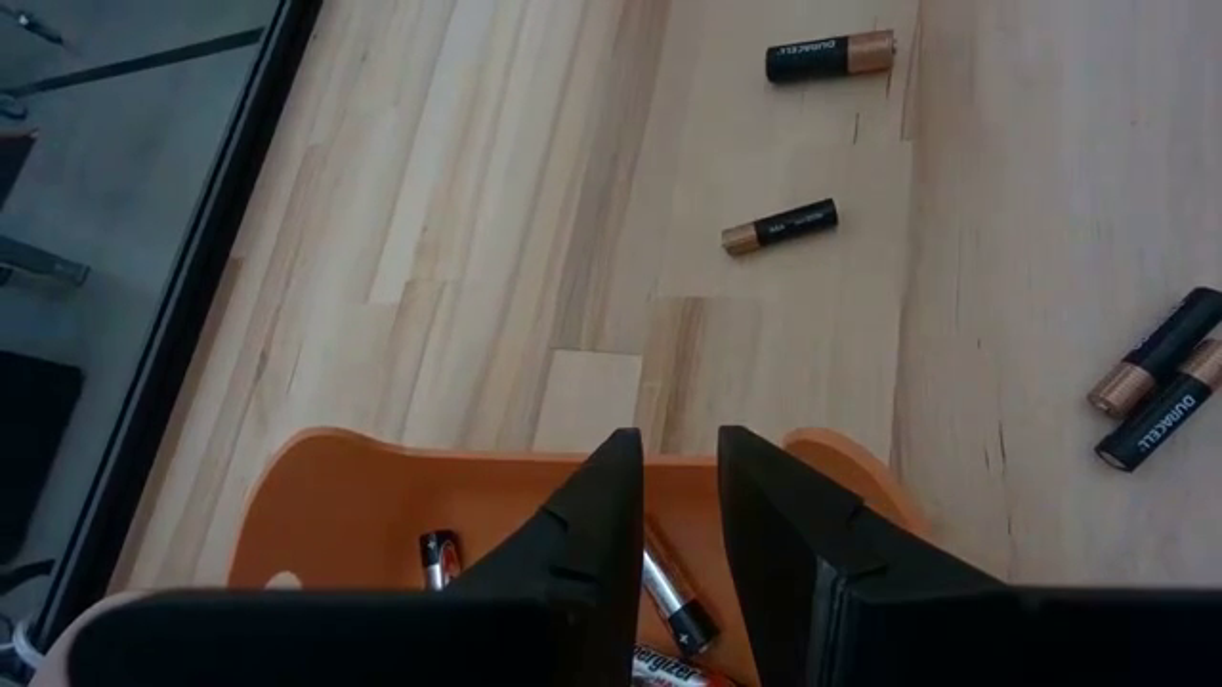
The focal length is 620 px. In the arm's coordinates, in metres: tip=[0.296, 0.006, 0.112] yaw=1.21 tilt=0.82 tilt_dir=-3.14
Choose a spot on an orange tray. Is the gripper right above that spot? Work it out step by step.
Orange tray: at (346, 500)
Spot straight below the gripper: (770, 530)
Error right in the image: about -0.141 m
Error up in the image: about 0.012 m
Image right, in the arm's axes = (cos(yaw), sin(yaw)) = (cos(1.21), sin(1.21)) = (0.353, 0.936)
Image up, in the arm's axes = (-sin(yaw), cos(yaw)) = (-0.936, 0.353)
Move = error right * image right + error up * image up = -0.141 * (0.353, 0.936) + 0.012 * (-0.936, 0.353) = (-0.061, -0.128) m
Target = tip + move = (0.296, 0.006) + (-0.061, -0.128) = (0.235, -0.122) m
Distance to move = sqrt((-0.061)^2 + (-0.128)^2) = 0.142 m
Lined up (within 0.02 m)? 0.142 >= 0.02, so no
